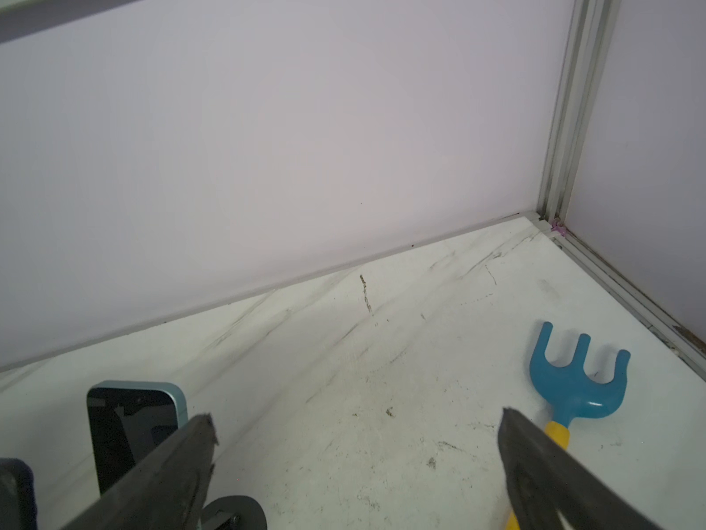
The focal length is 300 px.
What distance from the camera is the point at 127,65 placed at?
0.310 m

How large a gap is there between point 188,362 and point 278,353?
0.136 meters

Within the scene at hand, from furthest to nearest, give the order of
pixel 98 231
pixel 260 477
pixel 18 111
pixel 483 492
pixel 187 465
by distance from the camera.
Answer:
pixel 98 231 → pixel 18 111 → pixel 260 477 → pixel 483 492 → pixel 187 465

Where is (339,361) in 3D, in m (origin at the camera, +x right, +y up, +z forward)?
(-0.016, -0.109, 0.366)

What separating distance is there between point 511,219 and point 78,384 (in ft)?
2.308

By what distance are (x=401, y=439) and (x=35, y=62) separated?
20.11 inches

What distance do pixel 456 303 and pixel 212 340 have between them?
0.348 m

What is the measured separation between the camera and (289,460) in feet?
0.988

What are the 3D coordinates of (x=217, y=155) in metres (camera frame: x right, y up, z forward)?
(-0.174, 0.131, 0.378)

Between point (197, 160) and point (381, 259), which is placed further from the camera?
point (381, 259)

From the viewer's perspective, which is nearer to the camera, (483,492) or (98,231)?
(483,492)

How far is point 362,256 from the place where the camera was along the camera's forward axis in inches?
20.01

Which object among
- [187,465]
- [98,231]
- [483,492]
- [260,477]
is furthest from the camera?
[98,231]

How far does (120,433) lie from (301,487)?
0.543 feet

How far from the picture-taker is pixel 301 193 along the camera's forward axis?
42.6 centimetres

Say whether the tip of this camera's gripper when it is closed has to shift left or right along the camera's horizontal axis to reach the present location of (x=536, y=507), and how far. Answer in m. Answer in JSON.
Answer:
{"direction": "right", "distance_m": 0.049}

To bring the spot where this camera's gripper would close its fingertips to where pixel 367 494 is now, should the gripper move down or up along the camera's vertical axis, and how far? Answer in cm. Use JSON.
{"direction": "down", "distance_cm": 14.1}

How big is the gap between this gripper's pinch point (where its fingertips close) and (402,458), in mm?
224

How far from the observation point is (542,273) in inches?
15.38

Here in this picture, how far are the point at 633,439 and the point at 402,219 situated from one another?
344 mm

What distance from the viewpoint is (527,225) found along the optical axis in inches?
17.97

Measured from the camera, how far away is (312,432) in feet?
1.031

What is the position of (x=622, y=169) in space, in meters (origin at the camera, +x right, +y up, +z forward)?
(0.340, 0.112, 0.373)

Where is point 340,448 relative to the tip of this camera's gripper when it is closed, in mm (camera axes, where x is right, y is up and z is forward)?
(-12, -121, 202)

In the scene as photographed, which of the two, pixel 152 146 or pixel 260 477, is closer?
pixel 260 477

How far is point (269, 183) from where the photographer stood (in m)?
0.410

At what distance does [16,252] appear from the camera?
0.412 metres
